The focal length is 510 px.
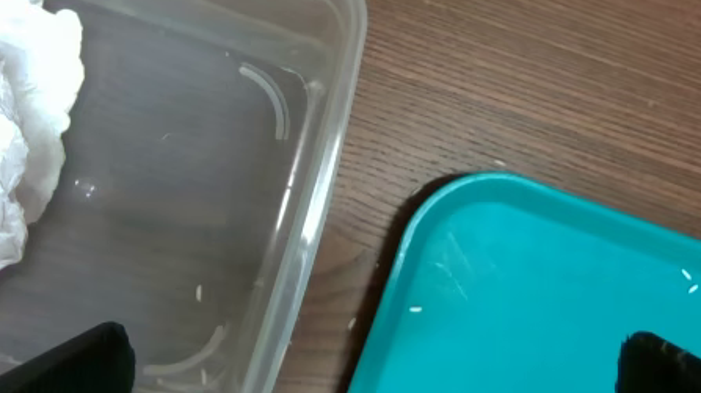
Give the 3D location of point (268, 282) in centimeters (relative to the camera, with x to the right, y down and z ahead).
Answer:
(-3.8, 4.0, 24.5)

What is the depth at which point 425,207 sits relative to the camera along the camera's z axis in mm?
241

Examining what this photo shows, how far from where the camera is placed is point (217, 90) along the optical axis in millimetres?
244

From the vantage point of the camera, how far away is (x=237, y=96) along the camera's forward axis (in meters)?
0.244

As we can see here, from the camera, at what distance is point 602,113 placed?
26.8 cm

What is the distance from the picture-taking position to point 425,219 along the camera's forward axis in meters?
0.245

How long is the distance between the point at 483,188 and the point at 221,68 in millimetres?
140

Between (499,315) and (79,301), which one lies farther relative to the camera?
(499,315)

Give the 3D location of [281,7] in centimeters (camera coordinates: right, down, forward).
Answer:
(-3.4, -9.3, 24.7)

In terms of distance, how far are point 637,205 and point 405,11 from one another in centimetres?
16.3

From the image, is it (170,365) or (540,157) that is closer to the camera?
(170,365)

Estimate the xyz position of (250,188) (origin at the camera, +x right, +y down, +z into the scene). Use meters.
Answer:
(-0.047, -0.004, 0.245)

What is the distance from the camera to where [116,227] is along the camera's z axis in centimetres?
23.9

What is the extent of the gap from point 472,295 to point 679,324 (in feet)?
0.387

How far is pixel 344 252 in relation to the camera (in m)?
0.253

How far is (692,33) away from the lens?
27.4 cm

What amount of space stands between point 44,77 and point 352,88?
0.132m

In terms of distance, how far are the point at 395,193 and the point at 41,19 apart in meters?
0.172

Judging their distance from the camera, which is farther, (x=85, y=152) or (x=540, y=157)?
(x=540, y=157)

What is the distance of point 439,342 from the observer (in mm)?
254

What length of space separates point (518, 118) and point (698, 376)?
0.205m
